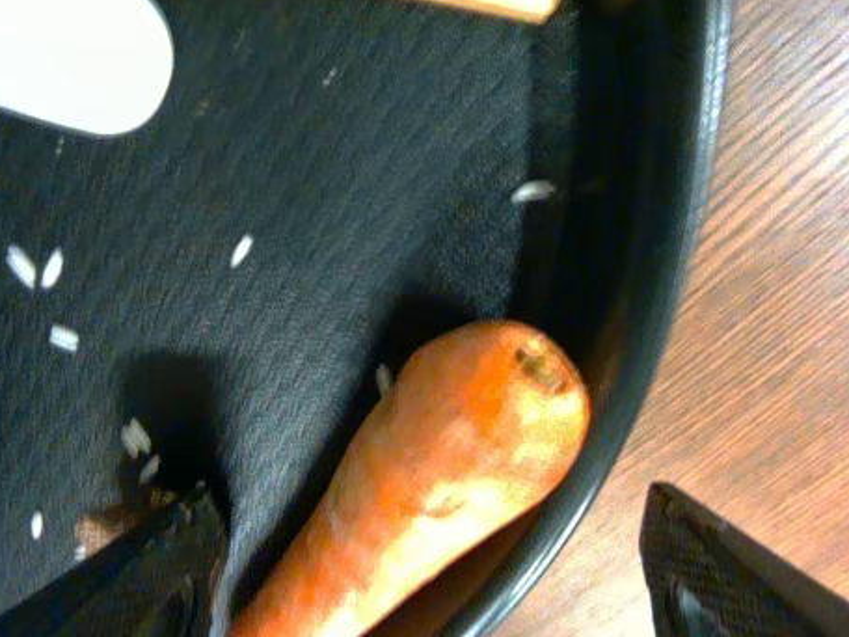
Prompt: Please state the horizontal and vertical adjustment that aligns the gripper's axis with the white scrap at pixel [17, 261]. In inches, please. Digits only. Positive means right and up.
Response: [-3.1, 1.1]

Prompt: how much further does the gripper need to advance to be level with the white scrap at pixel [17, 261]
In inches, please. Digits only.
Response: 1.4

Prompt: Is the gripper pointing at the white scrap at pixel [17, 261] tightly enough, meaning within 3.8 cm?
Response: No.

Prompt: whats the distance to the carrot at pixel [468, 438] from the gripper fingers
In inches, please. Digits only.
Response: 0.6

